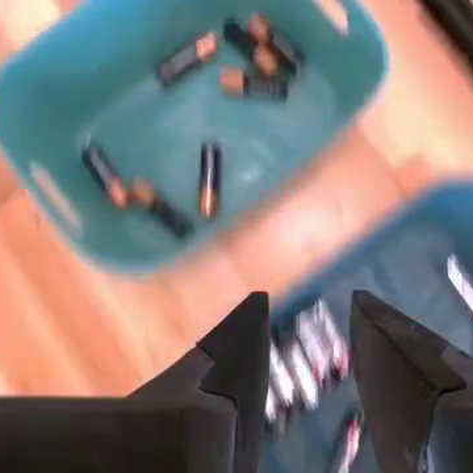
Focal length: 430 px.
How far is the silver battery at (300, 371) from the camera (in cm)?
27.6
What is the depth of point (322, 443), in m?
0.279
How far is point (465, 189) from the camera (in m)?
0.230
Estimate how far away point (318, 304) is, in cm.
28.4
